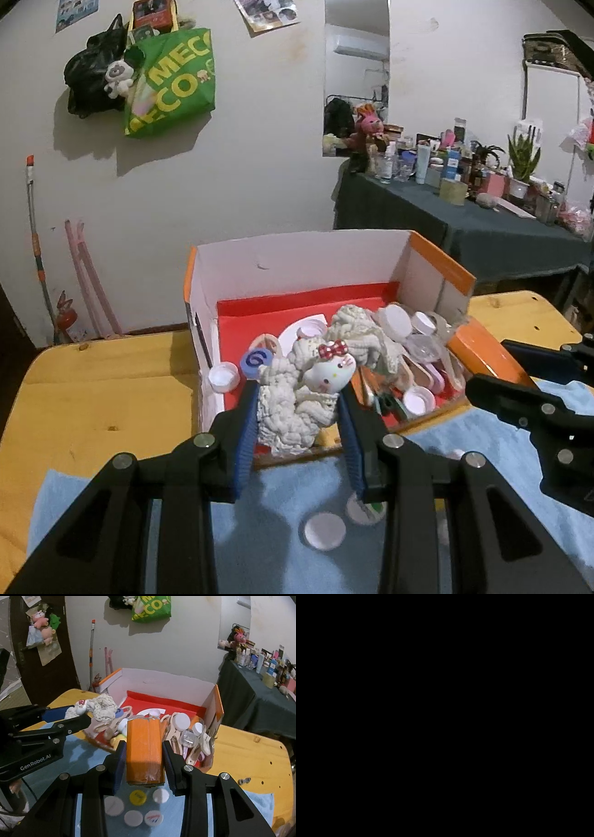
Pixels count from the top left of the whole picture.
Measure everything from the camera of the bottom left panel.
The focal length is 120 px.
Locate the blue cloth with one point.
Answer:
(262, 803)

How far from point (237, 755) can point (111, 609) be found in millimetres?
1422

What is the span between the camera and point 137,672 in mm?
342

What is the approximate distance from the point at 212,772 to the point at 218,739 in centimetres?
10.3

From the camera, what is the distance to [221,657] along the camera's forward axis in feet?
2.88

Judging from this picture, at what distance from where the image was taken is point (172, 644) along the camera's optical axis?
968 mm

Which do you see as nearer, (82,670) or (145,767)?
(145,767)

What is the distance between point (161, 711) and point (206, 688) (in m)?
0.14

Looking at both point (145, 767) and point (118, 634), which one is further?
point (118, 634)

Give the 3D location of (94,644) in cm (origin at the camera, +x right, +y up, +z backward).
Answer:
(-61.2, 82.3, -116.4)

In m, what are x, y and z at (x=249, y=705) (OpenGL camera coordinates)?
(0.469, 0.046, -0.433)

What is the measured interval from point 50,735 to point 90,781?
70 millimetres

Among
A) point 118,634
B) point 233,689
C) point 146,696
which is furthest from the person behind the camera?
point 118,634

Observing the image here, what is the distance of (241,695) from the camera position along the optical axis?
53.8 centimetres

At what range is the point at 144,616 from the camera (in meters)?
0.75

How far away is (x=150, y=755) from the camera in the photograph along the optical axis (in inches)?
4.14

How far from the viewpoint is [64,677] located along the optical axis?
1353 mm

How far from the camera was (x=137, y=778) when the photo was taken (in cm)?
9.2
